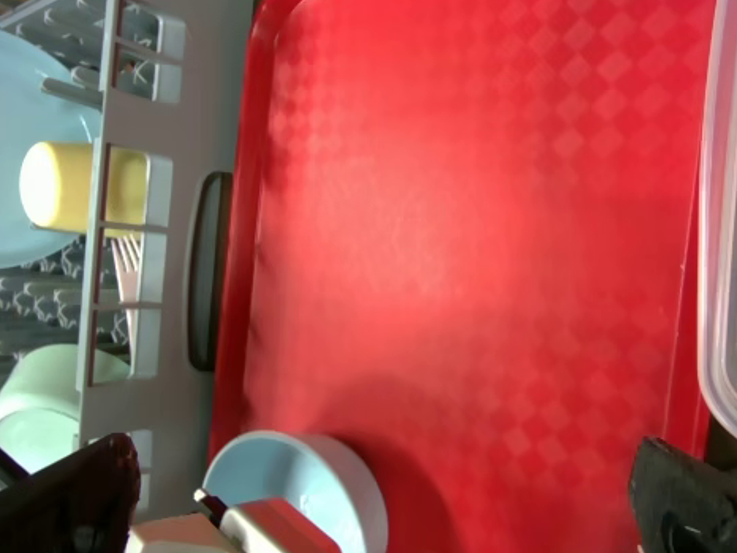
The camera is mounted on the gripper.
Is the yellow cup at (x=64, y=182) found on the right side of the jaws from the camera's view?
no

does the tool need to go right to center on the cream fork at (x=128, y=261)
no

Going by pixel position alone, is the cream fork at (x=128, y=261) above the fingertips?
yes

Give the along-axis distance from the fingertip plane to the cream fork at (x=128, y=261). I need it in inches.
about 9.8 inches

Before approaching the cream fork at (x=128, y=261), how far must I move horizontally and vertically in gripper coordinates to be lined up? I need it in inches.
7.0 inches to the left, then 2.7 inches down

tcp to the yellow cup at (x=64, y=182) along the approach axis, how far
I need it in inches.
about 9.7 inches

